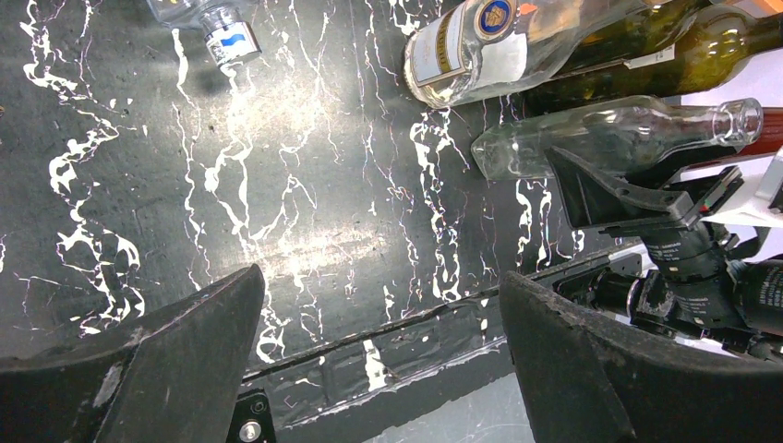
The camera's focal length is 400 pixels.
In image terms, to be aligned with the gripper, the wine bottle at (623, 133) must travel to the left.
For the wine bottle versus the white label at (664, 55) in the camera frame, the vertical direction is down.
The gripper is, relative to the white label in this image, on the left.
